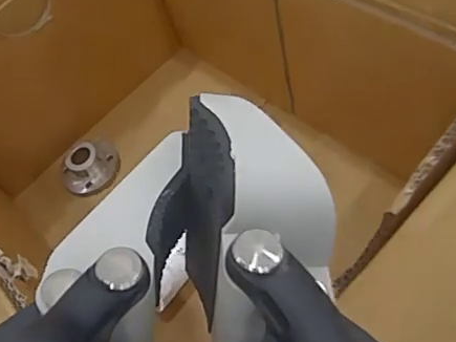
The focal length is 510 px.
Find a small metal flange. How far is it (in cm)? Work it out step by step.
Position in the image: (90, 170)
Opposite edges: (63, 168), (118, 168)
Span in the image = 118 - 63 = 55 px
Physical span ~ 4.7 cm
Depth = focal length * physical span / span in the image = 510 * 4.7 / 55 = 43.6 cm
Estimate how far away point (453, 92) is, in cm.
25.9
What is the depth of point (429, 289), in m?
0.16
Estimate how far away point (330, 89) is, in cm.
35.3
